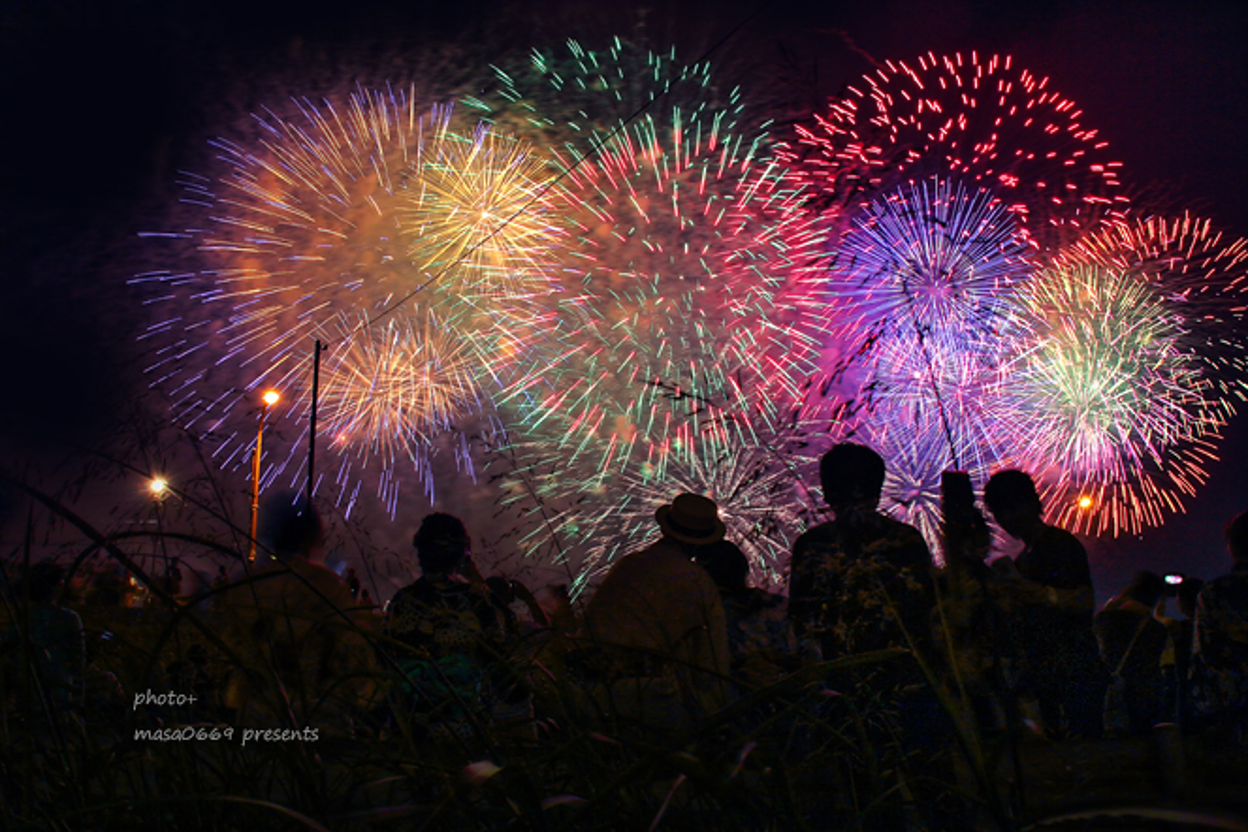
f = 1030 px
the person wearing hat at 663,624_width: 0.45 m
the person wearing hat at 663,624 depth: 3.15 m
